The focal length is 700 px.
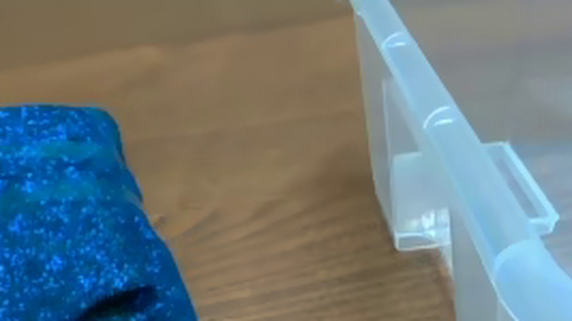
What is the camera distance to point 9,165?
13.33 inches

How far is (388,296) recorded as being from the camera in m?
0.323

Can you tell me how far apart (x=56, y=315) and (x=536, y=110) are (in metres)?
0.271

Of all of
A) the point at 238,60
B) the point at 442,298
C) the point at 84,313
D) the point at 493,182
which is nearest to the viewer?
the point at 493,182

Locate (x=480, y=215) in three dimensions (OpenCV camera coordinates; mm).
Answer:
(40, 12, 155)

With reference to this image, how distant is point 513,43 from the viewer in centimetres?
37.3

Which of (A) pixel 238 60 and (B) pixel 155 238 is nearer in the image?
(B) pixel 155 238

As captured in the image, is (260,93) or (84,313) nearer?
(84,313)

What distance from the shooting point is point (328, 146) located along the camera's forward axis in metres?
0.432

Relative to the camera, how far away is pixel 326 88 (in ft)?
1.621

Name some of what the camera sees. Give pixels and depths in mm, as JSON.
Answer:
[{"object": "blue sparkly garment", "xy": [5, 285], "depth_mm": 265}]

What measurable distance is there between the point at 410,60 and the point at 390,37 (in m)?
0.016

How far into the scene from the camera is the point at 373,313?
0.314 m

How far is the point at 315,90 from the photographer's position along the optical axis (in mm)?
495

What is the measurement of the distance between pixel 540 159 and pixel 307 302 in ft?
0.506

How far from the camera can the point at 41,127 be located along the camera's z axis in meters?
0.377

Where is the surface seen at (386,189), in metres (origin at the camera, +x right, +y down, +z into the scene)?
(0.047, 0.014, 0.350)
